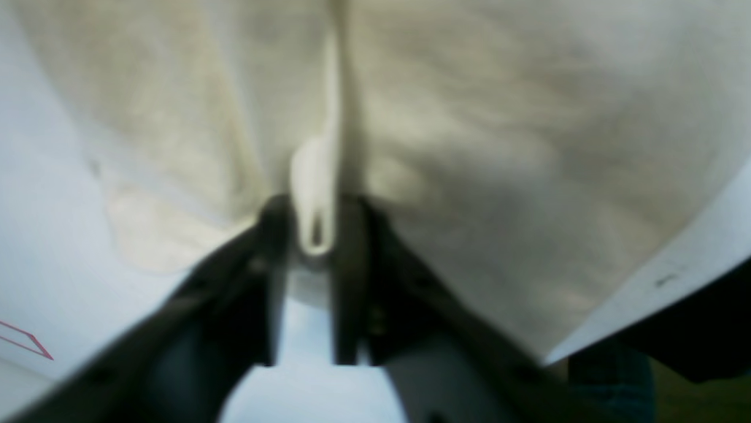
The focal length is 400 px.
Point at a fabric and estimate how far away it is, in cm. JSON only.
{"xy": [546, 115], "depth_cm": 8.4}
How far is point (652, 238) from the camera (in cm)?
9.8
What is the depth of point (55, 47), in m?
0.11
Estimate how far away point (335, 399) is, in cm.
26.8
